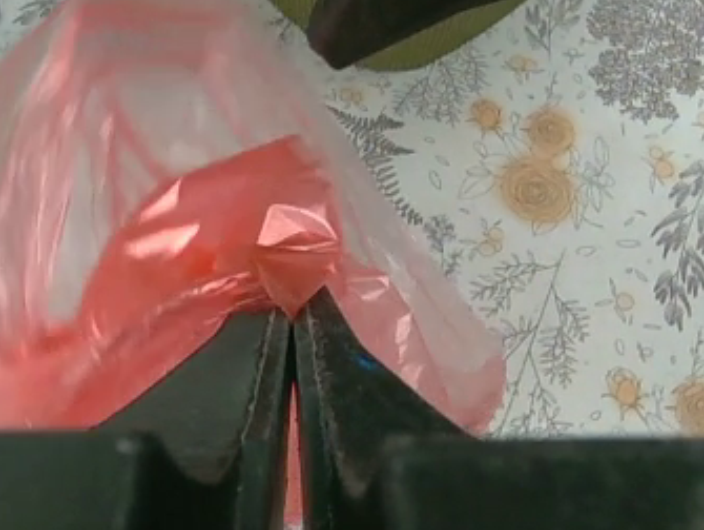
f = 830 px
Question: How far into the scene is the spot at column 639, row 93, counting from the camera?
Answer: 50.5 cm

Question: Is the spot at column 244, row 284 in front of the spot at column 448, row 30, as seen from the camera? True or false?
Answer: true

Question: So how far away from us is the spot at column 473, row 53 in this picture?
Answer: 51.0 cm

